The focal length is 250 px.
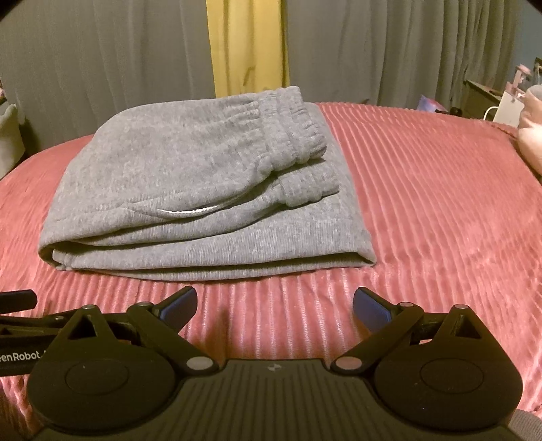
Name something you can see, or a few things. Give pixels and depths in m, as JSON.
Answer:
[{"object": "yellow strip", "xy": [247, 44], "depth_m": 0.842}]

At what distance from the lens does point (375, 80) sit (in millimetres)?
945

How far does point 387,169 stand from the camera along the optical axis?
297 mm

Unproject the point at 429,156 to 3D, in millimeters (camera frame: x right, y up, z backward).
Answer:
(232, 119, -320)

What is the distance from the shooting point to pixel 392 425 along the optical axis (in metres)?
0.036

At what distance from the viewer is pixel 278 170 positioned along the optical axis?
207 mm

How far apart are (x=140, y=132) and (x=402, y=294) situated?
0.333 metres

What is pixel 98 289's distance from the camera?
0.629 ft

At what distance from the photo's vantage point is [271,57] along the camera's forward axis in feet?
2.936

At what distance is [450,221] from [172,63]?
115.6 centimetres

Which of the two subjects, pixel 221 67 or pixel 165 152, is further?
pixel 221 67

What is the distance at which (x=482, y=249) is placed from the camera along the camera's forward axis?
0.211 metres

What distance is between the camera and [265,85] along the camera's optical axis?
0.994 metres

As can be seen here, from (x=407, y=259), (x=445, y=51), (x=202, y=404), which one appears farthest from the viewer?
(x=445, y=51)

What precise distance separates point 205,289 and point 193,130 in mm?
182

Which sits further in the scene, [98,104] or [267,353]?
[98,104]

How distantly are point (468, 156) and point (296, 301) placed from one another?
0.386 m

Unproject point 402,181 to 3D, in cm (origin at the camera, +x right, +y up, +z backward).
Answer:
(15.7, 6.5, -28.0)
